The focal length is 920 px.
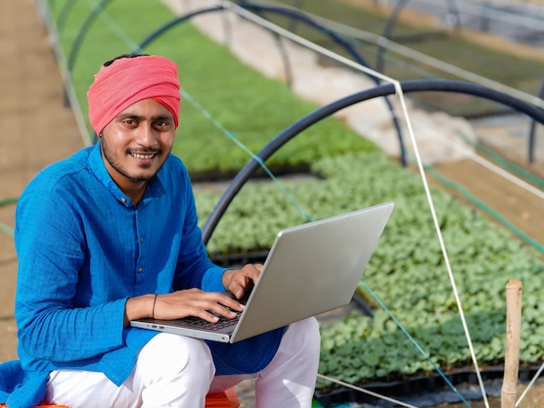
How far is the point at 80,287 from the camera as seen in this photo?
8.37 ft

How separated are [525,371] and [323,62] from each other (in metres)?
7.58

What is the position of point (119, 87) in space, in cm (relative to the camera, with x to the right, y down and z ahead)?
(-40, -31, 244)

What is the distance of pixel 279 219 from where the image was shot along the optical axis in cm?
566

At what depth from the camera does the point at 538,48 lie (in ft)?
38.0

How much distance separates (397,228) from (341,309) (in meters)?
0.96

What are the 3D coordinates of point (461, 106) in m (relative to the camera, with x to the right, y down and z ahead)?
(1.79, -0.93, 8.71)

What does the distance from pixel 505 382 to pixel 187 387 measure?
97cm

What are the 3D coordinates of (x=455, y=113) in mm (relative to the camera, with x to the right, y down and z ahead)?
(1689, -838, 8463)

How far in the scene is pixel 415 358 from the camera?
3.90 m

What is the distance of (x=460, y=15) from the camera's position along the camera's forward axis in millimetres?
14191

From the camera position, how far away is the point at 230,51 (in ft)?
36.9

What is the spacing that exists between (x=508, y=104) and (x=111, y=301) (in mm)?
1900

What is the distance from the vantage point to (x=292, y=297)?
2482 millimetres

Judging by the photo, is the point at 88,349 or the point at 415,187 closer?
the point at 88,349

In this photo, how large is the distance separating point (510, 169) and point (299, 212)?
202cm

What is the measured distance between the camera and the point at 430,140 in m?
7.18

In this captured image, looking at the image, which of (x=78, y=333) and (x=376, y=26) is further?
(x=376, y=26)

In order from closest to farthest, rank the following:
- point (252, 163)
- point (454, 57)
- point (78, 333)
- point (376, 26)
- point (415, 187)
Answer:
1. point (78, 333)
2. point (252, 163)
3. point (415, 187)
4. point (454, 57)
5. point (376, 26)

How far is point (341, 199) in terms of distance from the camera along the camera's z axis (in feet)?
19.8

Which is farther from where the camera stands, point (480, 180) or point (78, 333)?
point (480, 180)

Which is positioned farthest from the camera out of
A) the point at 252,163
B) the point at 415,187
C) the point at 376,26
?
the point at 376,26

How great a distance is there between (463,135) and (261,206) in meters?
2.34
